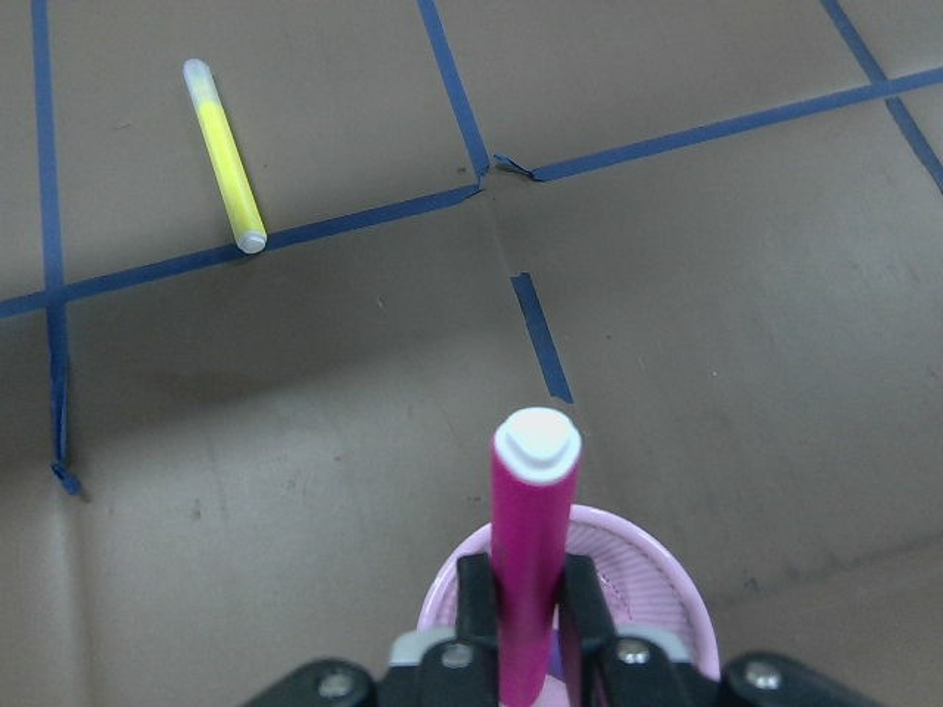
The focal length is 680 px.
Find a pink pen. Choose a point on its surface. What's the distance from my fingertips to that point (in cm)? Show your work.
Where the fingertips would meet: pixel (525, 605), depth ≈ 16.0 cm
Pink pen: pixel (535, 449), depth ≈ 11.8 cm
Forward = object depth - fingertip depth = 11.8 - 16.0 = -4.2 cm
Right of the fingertips ≈ -0.1 cm
Down from the fingertips ≈ -4.3 cm
Straight-line distance = sqrt(forward^2 + right^2 + down^2) = sqrt((-4.2)^2 + (-0.1)^2 + (-4.3)^2) = 6.0 cm
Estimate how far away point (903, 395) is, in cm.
32.9
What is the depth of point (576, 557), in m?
0.157
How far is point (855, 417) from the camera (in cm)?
32.6
